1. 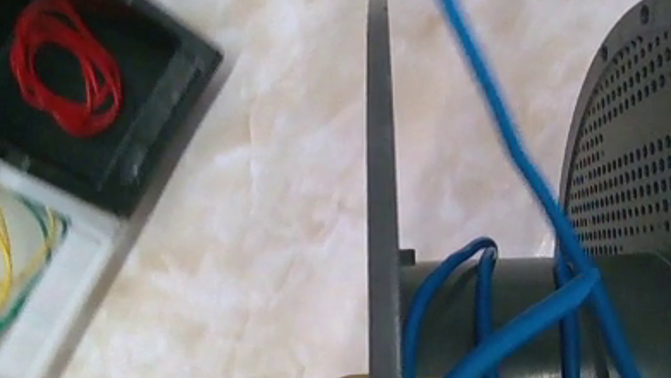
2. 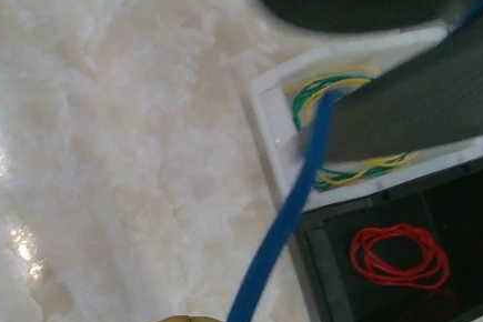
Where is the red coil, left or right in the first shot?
Left.
